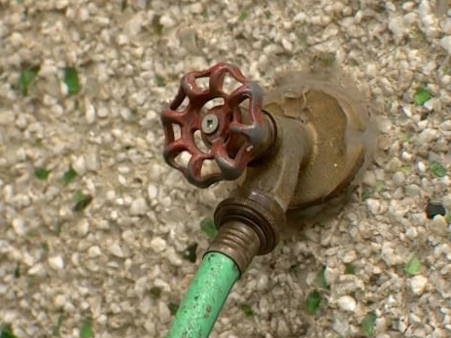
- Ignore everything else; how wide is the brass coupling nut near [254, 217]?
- 3 centimetres
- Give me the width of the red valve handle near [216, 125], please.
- 6 centimetres
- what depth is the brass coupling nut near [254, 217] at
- 63 centimetres
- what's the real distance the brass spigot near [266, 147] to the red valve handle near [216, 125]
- 3 centimetres
